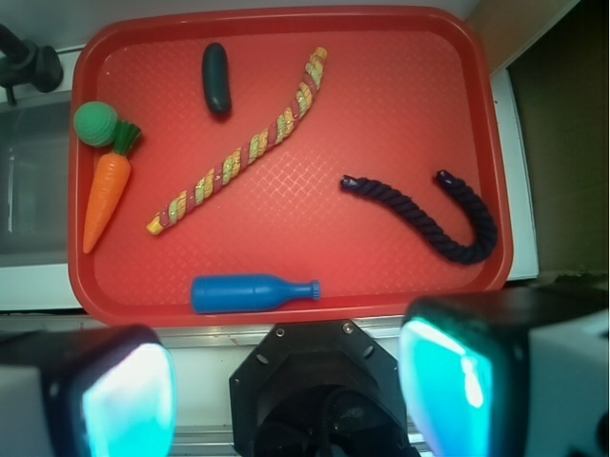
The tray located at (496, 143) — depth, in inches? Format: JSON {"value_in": 11}
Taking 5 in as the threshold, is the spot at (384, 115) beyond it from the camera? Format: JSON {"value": true}
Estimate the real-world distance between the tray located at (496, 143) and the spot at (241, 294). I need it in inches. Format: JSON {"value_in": 11}
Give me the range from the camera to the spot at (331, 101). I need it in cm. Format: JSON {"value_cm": 31}
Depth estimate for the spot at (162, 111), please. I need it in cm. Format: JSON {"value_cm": 30}
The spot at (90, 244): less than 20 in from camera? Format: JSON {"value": true}
